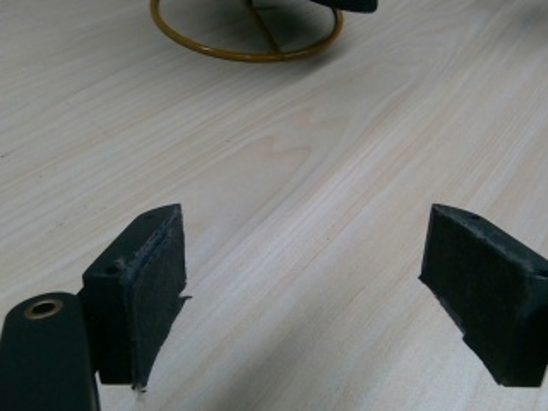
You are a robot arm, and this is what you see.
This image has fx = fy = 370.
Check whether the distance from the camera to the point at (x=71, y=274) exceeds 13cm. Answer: yes
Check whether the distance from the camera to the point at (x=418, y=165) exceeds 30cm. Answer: no
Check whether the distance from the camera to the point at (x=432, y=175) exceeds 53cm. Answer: no
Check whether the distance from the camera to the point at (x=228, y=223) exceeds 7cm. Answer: yes
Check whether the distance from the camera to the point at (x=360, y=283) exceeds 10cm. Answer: yes
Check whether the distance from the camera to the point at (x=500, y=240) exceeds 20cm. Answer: no
